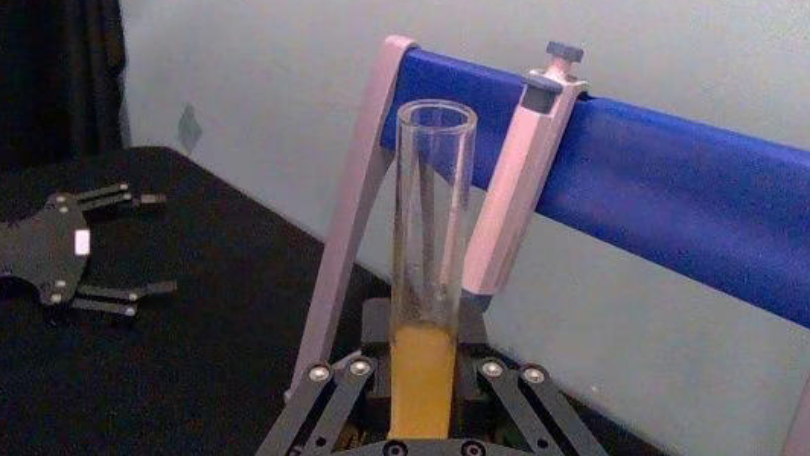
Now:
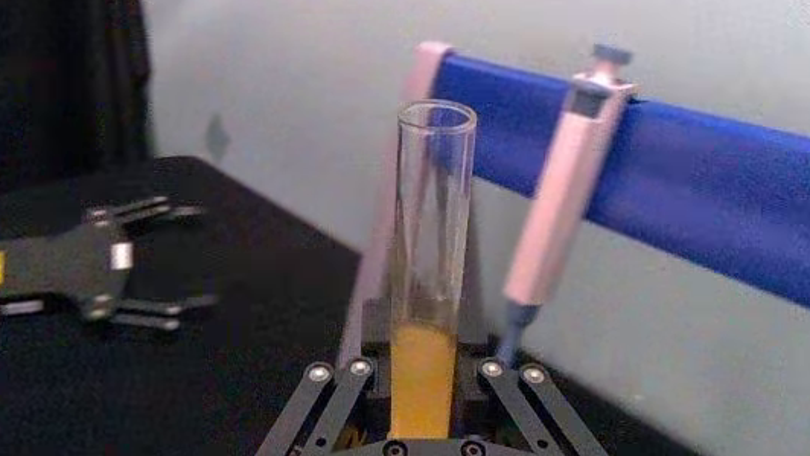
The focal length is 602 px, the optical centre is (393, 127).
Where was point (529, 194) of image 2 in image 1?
[483, 187]
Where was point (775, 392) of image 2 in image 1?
[723, 386]
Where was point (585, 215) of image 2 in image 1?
[536, 209]
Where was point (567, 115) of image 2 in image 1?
[521, 110]
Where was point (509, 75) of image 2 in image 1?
[468, 70]
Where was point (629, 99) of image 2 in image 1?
[581, 96]
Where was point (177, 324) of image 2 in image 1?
[136, 310]
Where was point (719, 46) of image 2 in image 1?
[675, 46]
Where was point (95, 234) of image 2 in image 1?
[55, 220]
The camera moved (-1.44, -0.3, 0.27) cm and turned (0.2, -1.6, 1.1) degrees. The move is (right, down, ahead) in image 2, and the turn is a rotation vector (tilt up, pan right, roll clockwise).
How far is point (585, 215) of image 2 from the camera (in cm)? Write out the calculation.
Same point in image 1: (536, 209)
Lens distortion: small
Without the rotation = (536, 209) rotated by (-0.2, 1.6, -1.1) degrees = (556, 209)
Disparity in x = 556 - 585 = -29 px
Pixels from centre = 556 - 393 = 163 px
Depth = (focal length * move right - pixels from centre * move ahead) / disparity = (602 * (-1.44) - 163 * 0.27) / (-29) = (-866.88 - 44.01) / (-29) = -910.89 / (-29) = 31.4 cm
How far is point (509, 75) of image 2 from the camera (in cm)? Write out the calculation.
Same point in image 1: (468, 70)
Lens distortion: small
Without the rotation = (468, 70) rotated by (-0.2, 1.6, -1.1) degrees = (484, 70)
Disparity in x = 484 - 509 = -25 px
Pixels from centre = 484 - 393 = 91 px
Depth = (focal length * move right - pixels from centre * move ahead) / disparity = (602 * (-1.44) - 91 * 0.27) / (-25) = (-866.88 - 24.57) / (-25) = -891.45 / (-25) = 35.7 cm
